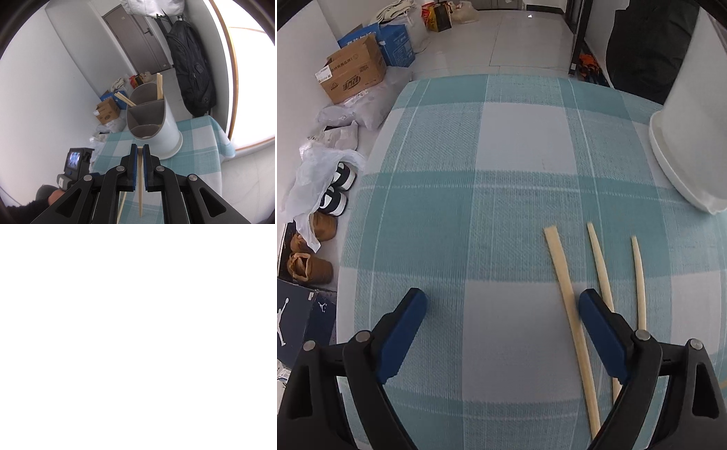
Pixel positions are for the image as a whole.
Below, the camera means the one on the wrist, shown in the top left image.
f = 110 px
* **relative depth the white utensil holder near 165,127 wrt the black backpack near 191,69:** -12 centimeters
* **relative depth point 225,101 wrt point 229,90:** 5 centimeters
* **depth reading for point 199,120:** 30 centimeters
